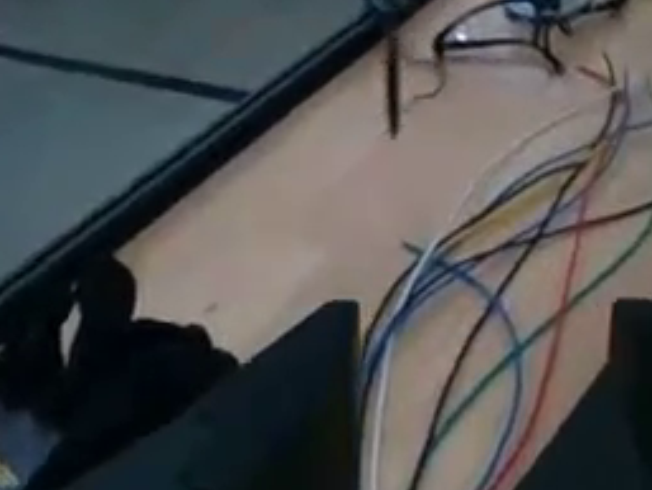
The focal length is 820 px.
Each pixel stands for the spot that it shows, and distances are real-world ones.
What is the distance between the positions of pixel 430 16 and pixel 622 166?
256 mm

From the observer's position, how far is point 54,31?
316.5 cm

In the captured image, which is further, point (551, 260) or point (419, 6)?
point (419, 6)

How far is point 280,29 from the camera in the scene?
2.696 metres

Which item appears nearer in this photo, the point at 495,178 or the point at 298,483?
the point at 298,483

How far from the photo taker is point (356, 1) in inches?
107.28

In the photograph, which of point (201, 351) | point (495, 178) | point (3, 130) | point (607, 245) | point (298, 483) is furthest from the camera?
point (3, 130)

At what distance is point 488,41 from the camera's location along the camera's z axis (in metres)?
0.557

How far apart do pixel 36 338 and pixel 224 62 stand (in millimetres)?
2316

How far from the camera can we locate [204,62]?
8.590 ft

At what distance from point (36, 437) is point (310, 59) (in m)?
0.343

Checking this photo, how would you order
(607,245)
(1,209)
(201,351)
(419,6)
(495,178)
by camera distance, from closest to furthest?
(201,351) < (607,245) < (495,178) < (419,6) < (1,209)

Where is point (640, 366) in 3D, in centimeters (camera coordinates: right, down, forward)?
(3.7, 1.4, 9.4)

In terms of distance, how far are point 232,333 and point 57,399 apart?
0.307 ft

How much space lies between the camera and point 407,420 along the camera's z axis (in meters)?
0.335

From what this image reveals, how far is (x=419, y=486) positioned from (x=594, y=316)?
10.9 centimetres

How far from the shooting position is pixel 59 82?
278.6 cm

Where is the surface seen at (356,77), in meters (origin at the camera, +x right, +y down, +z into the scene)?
(0.023, -0.119, 0.581)

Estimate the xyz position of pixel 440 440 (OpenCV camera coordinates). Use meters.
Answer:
(0.045, 0.076, 0.323)

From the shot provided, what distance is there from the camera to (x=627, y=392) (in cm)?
9.9

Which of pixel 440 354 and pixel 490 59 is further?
pixel 490 59

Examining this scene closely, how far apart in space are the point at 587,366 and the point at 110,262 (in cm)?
20.6

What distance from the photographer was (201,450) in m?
0.068
